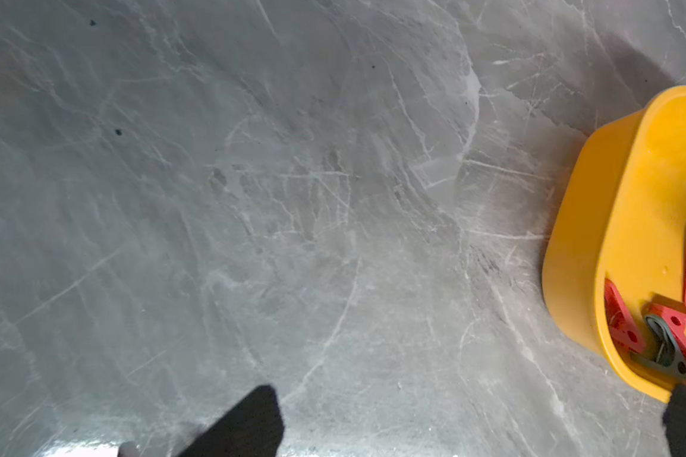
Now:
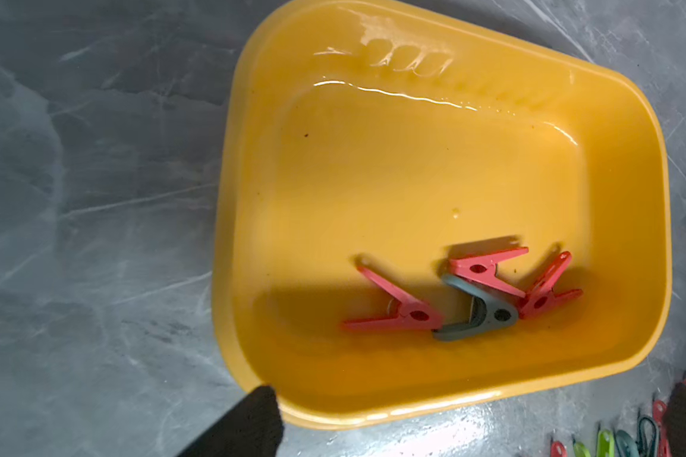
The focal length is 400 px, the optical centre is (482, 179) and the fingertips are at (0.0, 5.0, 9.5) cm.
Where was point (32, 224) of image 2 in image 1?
[451, 159]
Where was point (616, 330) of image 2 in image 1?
out of view
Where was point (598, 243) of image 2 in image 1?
out of view
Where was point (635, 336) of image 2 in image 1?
out of view
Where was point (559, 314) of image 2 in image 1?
out of view
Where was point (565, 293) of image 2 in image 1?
out of view
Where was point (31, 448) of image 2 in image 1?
[405, 305]
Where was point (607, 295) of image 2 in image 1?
out of view
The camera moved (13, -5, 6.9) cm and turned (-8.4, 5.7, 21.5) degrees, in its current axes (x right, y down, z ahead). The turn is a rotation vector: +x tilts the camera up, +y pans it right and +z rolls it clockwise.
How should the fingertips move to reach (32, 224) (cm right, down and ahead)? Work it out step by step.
In image 1: (451, 159)
Lens distortion: small
Corrected for the turn = (451, 159) rotated by (8.4, -5.7, -21.5) degrees = (394, 121)
Disparity in x = 394 - 32 = 362 px
Pixels from centre = 394 - 482 = -88 px
Depth = (focal length * move right - pixels from centre * move ahead) / disparity = (400 * 13 - (-88) * 6.9) / 362 = (5200 - (-607.2)) / 362 = 5807.2 / 362 = 16.0 cm
Right of the camera = (x - centre x) * depth / focal length = (32 - 482) * 16.0 / 400 = -18.0 cm
Down from the camera = (y - centre y) * depth / focal length = (224 - 179) * 16.0 / 400 = 1.8 cm
Offset = (right, down, depth) - fingertips = (-18.0, 1.8, 16.0) - (0.0, 5.0, 9.5) = (-18.0, -3.2, 6.5) cm
Would closing now pinch that exact spot? no
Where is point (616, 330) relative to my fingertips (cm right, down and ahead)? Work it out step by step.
In image 1: out of view, so can't triangulate
Depth: about 24.7 cm
Right of the camera: about 8.3 cm
Down from the camera: about 8.8 cm
Offset = (right, down, depth) - fingertips = (8.3, 8.8, 24.7) - (0.0, 5.0, 9.5) = (8.3, 3.8, 15.2) cm
Would closing now pinch that exact spot? no
